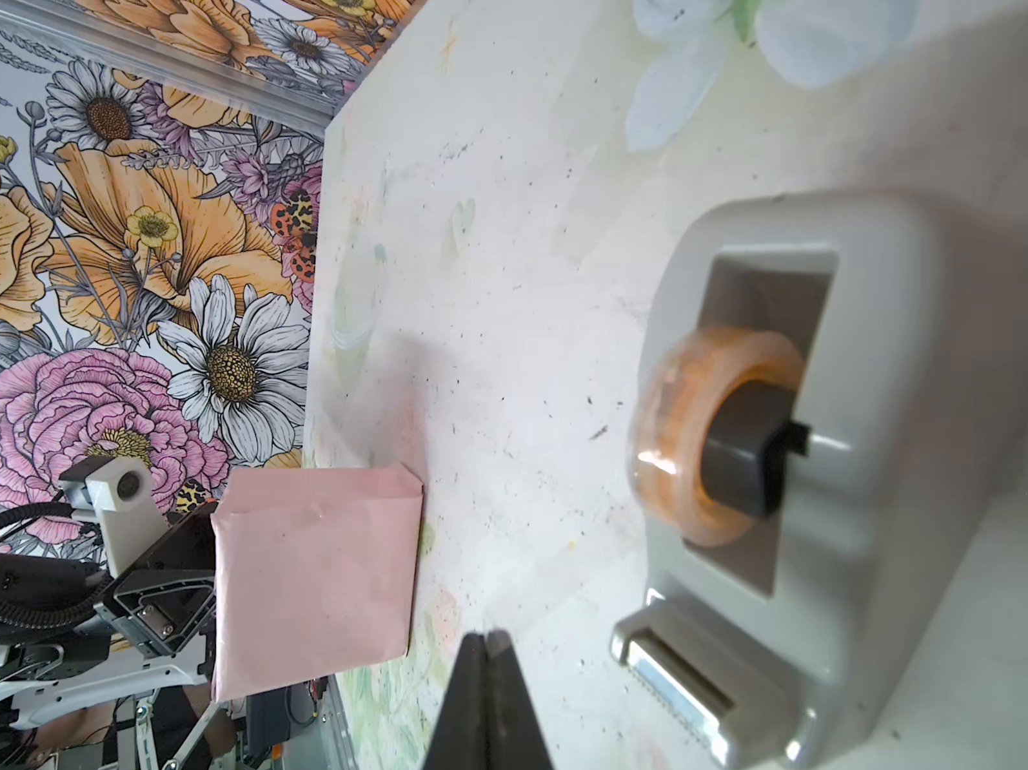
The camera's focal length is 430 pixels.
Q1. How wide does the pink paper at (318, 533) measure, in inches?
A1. Around 5.3 in.

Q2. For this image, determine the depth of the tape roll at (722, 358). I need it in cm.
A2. Around 8.5 cm.

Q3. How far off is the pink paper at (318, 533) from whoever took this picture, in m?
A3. Around 0.302 m.

